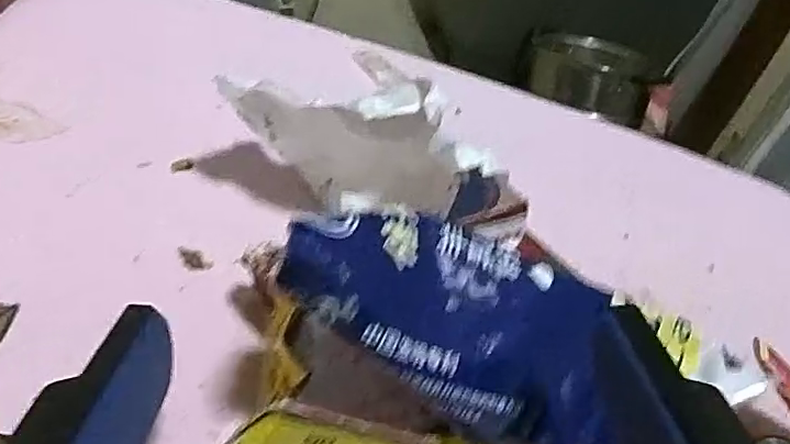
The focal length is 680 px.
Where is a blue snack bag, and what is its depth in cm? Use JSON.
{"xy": [485, 328], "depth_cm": 12.9}
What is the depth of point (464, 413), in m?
0.126
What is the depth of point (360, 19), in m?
1.398
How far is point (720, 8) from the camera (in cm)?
119.6
